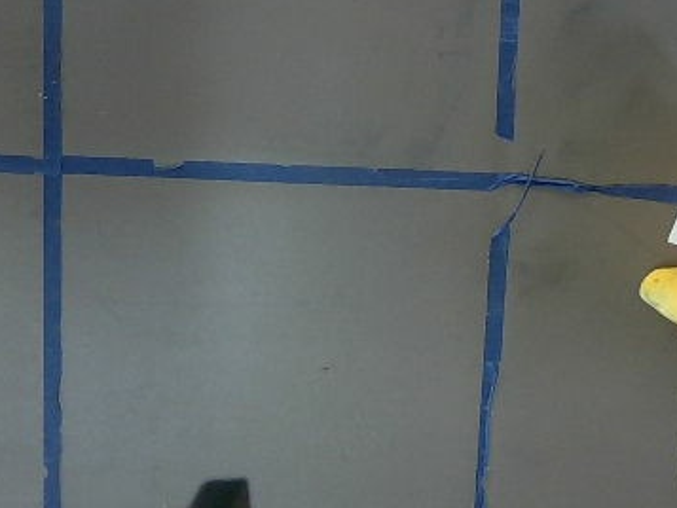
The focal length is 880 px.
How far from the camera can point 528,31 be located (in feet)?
1.478

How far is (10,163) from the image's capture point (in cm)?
49.5

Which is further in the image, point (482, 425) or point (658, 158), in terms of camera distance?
point (482, 425)

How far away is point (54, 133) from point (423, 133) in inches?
7.80

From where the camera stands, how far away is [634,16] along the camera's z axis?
443 mm

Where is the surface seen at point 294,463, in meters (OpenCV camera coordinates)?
(-0.023, 0.116, 0.508)

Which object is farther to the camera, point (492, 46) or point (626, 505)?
point (626, 505)

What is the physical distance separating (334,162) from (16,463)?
0.806 ft

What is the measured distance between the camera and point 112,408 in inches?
20.24

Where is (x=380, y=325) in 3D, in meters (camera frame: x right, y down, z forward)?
(0.023, 0.039, 0.489)

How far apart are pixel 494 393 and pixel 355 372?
0.077 meters

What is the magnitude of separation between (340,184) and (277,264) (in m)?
0.056

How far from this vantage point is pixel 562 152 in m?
0.460

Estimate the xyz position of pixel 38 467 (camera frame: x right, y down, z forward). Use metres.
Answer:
(-0.165, 0.117, 0.525)

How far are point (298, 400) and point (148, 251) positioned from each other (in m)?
0.116

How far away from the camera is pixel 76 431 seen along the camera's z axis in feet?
1.702

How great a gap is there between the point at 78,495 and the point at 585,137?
34.4 centimetres

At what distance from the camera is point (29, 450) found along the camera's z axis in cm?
52.3

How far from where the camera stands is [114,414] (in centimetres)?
51.4

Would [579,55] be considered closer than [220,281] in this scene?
Yes

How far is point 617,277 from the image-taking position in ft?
1.538
